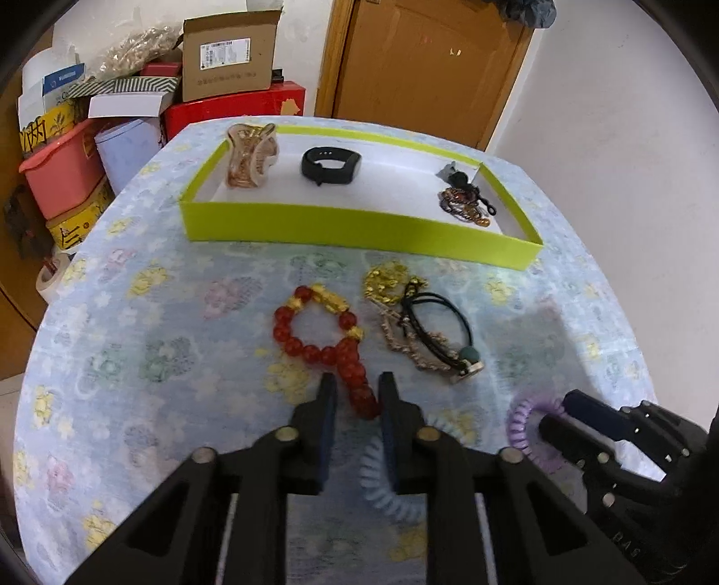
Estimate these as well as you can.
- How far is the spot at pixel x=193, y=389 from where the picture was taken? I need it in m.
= 0.113
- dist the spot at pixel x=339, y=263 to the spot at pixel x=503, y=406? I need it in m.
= 0.134
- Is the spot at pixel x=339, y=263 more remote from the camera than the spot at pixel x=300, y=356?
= Yes.
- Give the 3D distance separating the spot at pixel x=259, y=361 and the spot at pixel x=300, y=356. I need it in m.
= 0.021
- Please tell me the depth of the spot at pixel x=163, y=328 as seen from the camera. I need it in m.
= 0.127
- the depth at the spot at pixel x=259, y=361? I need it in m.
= 0.129
